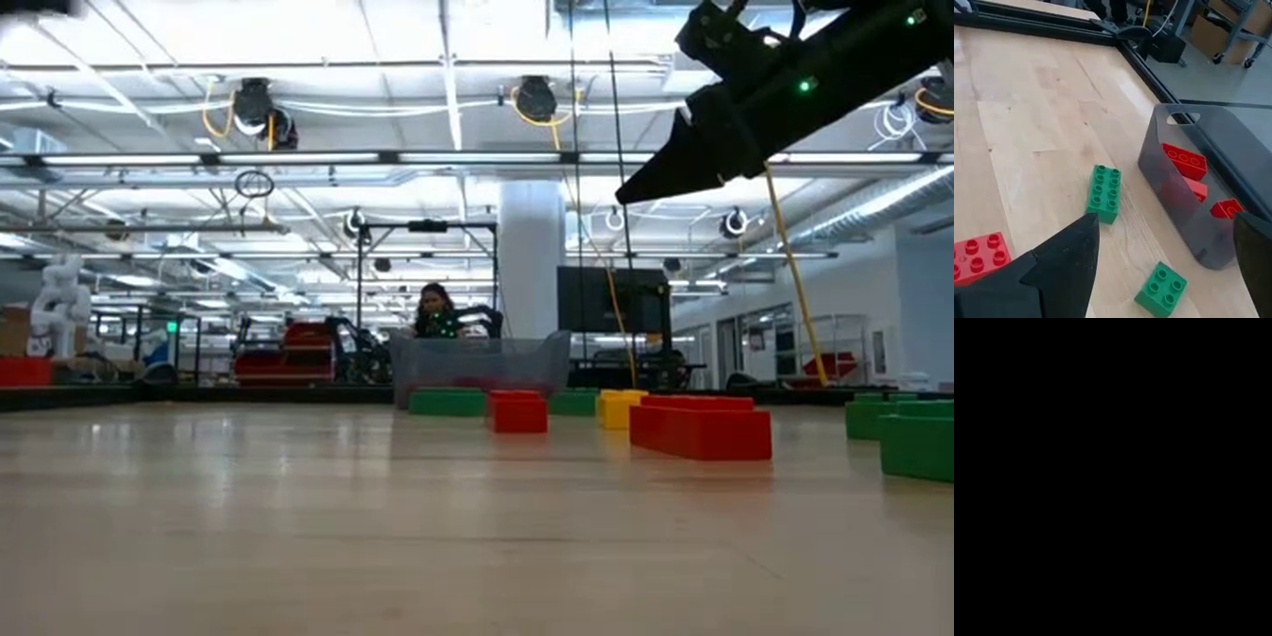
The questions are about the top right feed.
From the fingertips, the distance to the red block at <960, 260> comes to 19 centimeters.
